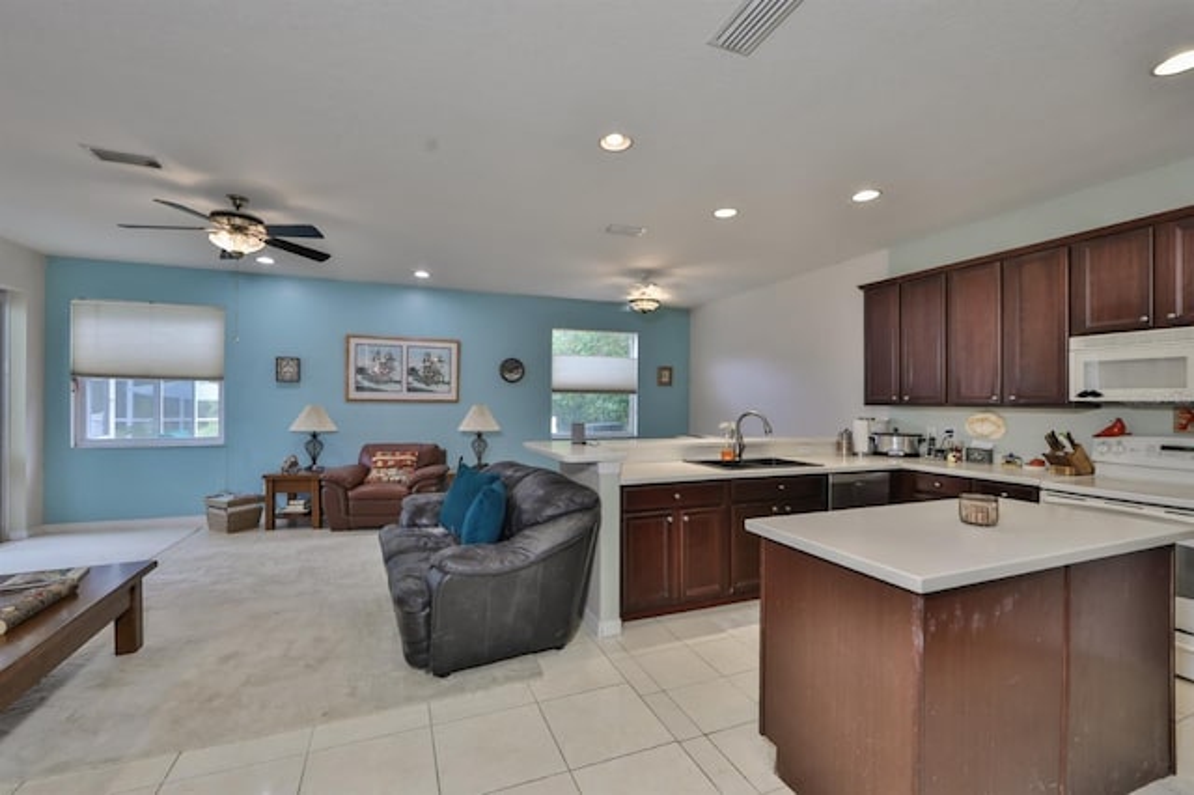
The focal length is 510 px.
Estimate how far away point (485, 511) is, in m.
2.95
